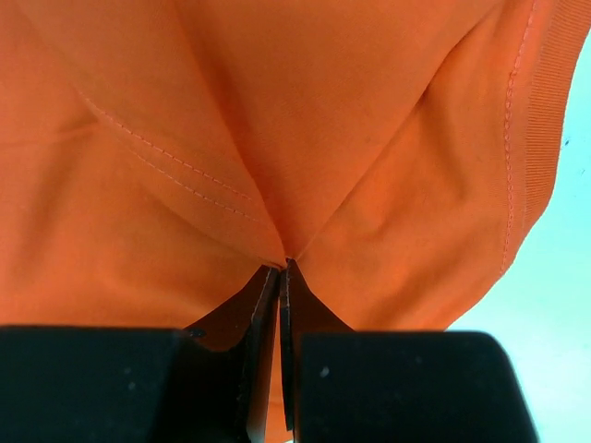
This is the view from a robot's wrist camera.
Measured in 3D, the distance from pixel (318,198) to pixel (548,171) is 0.09 m.
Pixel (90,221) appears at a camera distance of 0.14 m.
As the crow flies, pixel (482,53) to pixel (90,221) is 0.16 m.
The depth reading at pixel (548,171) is 0.14 m.
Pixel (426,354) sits 0.03 m from the camera.
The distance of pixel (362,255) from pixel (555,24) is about 0.10 m.
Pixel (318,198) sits 0.14 m from the camera.
